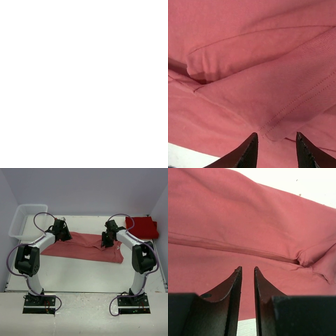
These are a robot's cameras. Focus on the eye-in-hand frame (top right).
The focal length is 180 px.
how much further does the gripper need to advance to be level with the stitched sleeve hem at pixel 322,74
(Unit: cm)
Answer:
4
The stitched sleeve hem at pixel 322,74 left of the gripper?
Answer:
no
